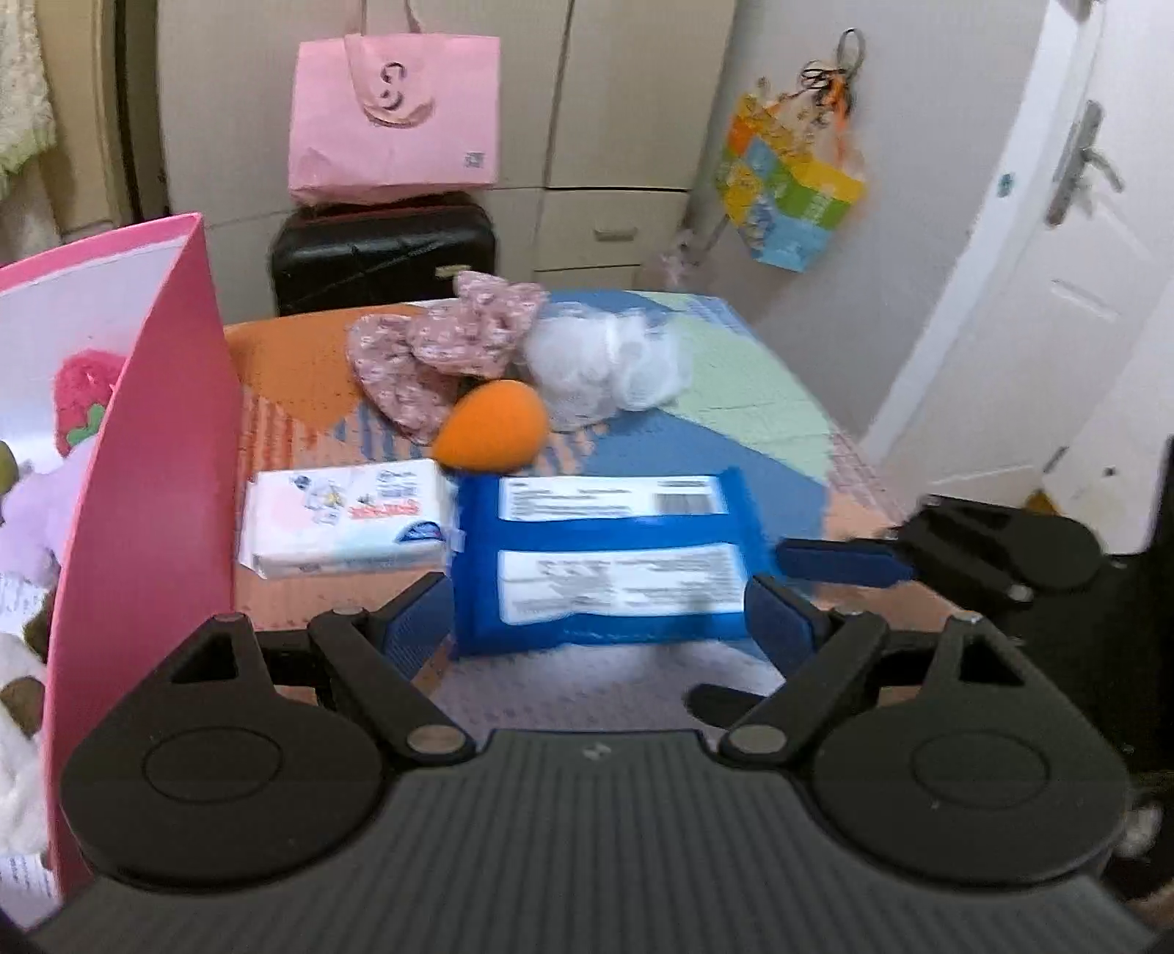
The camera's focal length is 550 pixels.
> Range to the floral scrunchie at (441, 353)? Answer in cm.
About 23.3 centimeters
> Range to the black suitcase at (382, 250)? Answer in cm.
About 69.9 centimeters
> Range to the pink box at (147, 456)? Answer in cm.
About 11.6 centimeters
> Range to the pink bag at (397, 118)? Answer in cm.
About 65.1 centimeters
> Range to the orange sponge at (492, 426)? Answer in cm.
About 22.8 centimeters
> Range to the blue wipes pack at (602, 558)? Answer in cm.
About 20.0 centimeters
